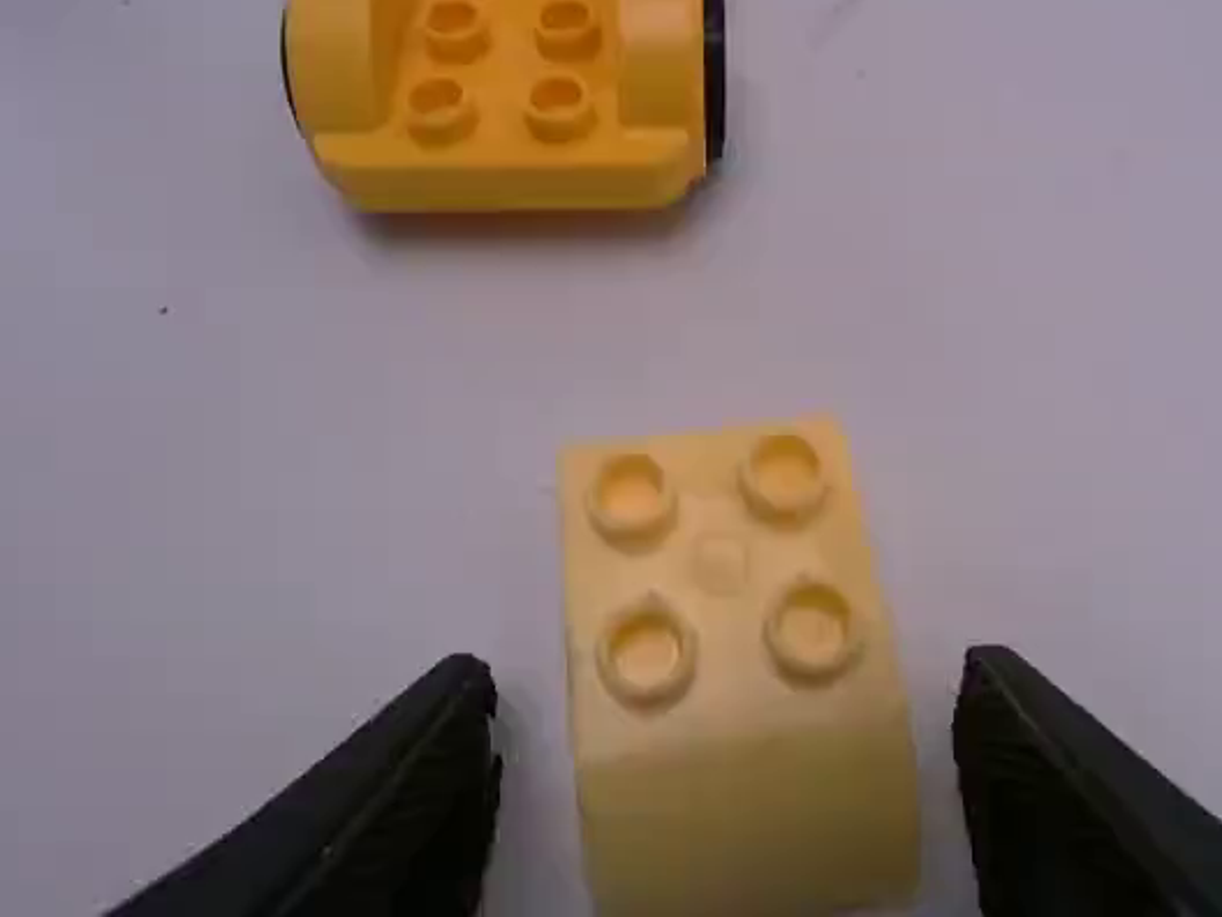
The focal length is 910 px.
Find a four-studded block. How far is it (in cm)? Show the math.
Position in the image: (723, 665)
Edges: (568, 692), (897, 659)
Size in the image = √((897 - 568)² + (692 - 659)²) = 331 px
Real size ≈ 3.2 cm
Distance from the camera = focal length × real size / size in the image = 910 × 3.2 / 331 = 8.8 cm
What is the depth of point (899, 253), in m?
0.14
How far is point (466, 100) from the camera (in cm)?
12.0
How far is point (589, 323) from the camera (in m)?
0.13
